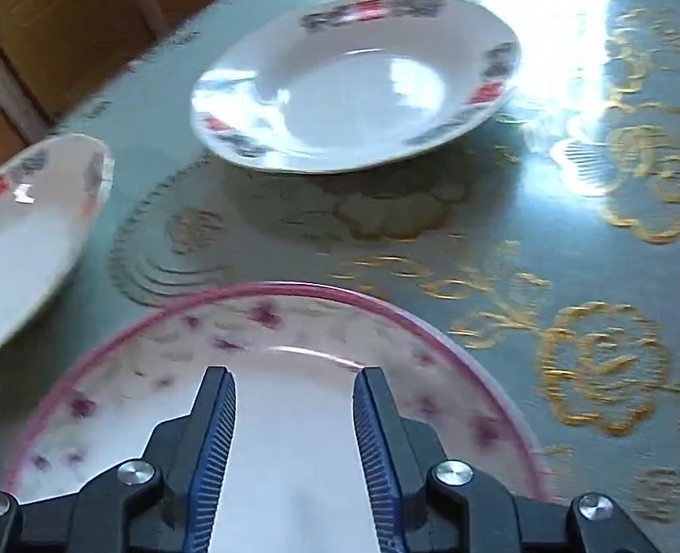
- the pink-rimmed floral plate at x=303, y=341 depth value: 18.9 cm
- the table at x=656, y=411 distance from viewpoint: 14.7 cm
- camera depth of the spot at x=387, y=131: 25.7 cm
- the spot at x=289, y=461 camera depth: 16.4 cm
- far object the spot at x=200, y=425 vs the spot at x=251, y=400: the spot at x=251, y=400
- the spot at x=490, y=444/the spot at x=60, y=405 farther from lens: the spot at x=60, y=405
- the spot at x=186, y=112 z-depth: 34.3 cm
